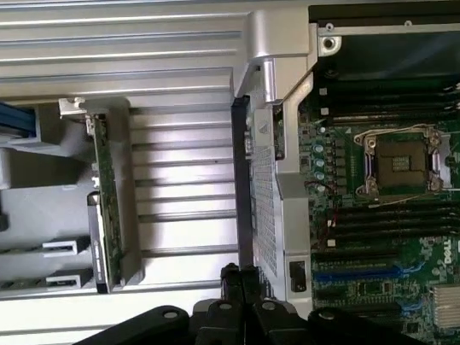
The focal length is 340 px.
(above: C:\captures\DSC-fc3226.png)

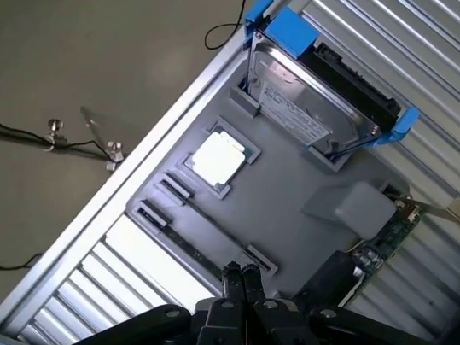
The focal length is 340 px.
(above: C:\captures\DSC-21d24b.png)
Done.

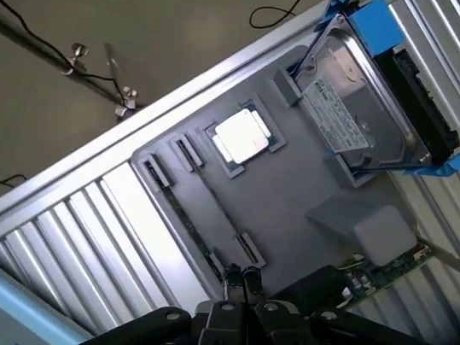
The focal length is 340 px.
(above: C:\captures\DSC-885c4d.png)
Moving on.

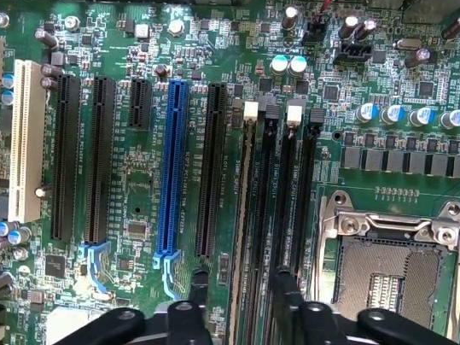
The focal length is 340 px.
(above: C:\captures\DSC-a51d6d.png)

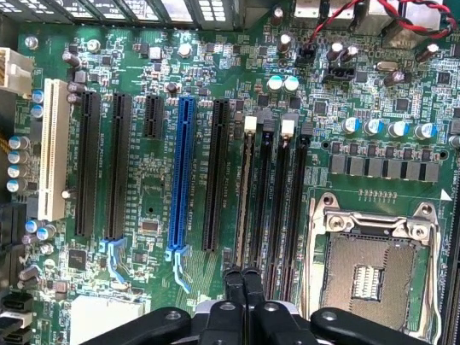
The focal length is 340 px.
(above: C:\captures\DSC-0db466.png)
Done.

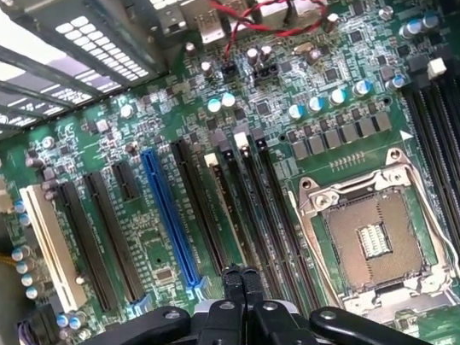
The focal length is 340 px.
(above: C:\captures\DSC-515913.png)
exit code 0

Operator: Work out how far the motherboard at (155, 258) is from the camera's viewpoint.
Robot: 8.7 in
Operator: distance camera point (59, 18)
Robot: 4.6 in
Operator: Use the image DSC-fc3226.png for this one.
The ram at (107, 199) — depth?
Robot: 11.8 in
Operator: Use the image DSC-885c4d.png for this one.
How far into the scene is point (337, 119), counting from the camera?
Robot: 10.3 in
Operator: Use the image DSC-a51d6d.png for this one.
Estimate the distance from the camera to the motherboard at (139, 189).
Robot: 7.2 in
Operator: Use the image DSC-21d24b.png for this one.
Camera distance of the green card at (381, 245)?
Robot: 10.7 in
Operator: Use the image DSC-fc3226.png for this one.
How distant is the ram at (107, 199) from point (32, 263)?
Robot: 5.3 in
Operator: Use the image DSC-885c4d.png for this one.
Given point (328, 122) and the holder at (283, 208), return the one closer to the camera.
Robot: point (328, 122)
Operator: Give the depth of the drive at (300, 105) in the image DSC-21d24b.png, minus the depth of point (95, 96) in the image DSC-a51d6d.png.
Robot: 2.7 in
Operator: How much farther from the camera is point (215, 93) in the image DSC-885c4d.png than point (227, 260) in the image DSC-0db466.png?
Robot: 5.3 in
